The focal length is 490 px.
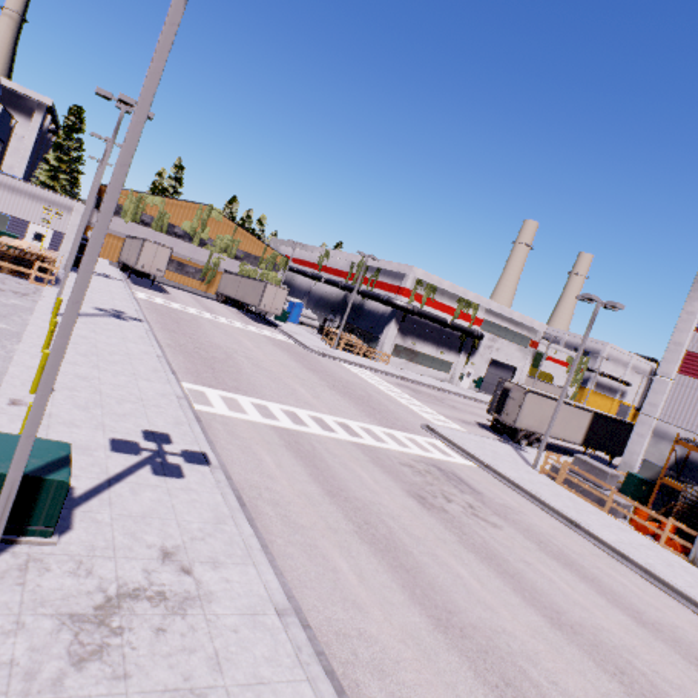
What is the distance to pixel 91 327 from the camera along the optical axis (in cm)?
2141

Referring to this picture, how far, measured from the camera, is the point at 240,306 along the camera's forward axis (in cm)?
5928

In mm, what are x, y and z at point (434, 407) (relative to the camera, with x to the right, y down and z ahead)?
(6451, 4339, 38455)

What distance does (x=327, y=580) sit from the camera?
10.4 meters

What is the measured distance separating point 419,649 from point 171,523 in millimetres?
5132

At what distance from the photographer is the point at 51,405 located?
12.4m

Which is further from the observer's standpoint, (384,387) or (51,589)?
(384,387)

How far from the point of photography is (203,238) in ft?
191

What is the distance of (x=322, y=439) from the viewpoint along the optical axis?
1949cm

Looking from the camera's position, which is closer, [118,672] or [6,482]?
[118,672]

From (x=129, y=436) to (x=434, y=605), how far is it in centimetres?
822

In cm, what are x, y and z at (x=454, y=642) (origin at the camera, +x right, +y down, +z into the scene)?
(201, 563, 1012)

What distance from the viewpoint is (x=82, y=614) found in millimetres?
6742

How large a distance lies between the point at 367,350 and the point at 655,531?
34223 mm

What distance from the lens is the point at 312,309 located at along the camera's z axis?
69996mm

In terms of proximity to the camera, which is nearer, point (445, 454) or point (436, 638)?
point (436, 638)

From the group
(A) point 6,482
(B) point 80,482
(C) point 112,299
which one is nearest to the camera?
(A) point 6,482

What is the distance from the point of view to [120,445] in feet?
38.7

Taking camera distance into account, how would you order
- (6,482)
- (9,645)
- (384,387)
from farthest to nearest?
(384,387)
(6,482)
(9,645)

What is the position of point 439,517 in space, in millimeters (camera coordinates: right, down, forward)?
(2815, 5296, 16240)

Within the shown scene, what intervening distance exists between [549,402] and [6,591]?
34.6 m

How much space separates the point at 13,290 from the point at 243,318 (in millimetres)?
25746

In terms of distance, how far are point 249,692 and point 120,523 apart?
3.84m
